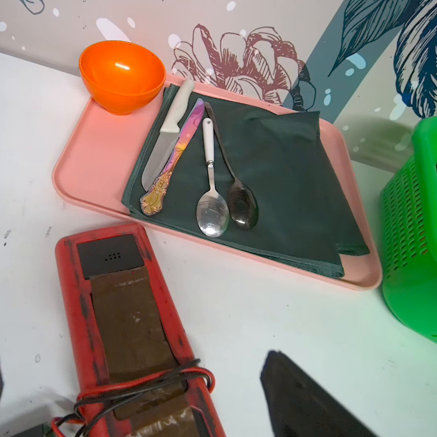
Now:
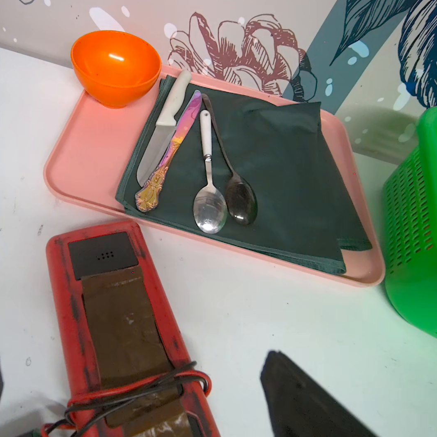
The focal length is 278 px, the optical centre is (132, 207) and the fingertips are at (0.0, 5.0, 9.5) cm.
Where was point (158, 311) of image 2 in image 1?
[164, 310]
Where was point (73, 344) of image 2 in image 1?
[82, 340]
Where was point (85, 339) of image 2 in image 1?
[94, 336]
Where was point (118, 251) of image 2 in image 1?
[125, 253]
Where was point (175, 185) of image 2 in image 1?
[179, 189]
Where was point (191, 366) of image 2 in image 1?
[195, 363]
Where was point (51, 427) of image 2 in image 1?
[61, 420]
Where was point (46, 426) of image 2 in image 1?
[55, 419]
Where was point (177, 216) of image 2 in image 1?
[181, 220]
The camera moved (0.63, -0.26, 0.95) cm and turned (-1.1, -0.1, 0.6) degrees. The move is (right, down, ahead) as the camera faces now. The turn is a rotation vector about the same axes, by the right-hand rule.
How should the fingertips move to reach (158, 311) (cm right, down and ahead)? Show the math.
In image 1: (164, 310)
Lens distortion: small
With the camera's turn undone = (164, 310) rotated by (1.1, 0.1, -0.6) degrees = (165, 304)
Disparity in x = 165 - 158 = 7 px, too small to triangulate
Estimated depth ≈ 21.4 cm
Right of the camera ≈ 2.0 cm
Down from the camera ≈ 7.5 cm
Offset = (right, down, depth) - fingertips = (2.0, 7.5, 21.4) - (0.0, 5.0, 9.5) = (2.0, 2.5, 11.9) cm
Between the fingers? no
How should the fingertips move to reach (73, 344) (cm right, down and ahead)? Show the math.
In image 1: (82, 340)
Lens distortion: small
With the camera's turn undone = (82, 340) rotated by (1.1, 0.1, -0.6) degrees = (84, 334)
Disparity in x = 84 - 73 = 11 px
Pixels from centre = 84 - 132 = -48 px
Depth = (focal length × move right - pixels from centre × move ahead) / disparity = (278 × 0.63 - (-48) × 0.95) / 11 = (175.14 - (-45.6)) / 11 = 220.74 / 11 = 20.1 cm
Right of the camera ≈ -4.3 cm
Down from the camera ≈ 9.3 cm
Offset = (right, down, depth) - fingertips = (-4.3, 9.3, 20.1) - (0.0, 5.0, 9.5) = (-4.3, 4.3, 10.6) cm
Between the fingers? no
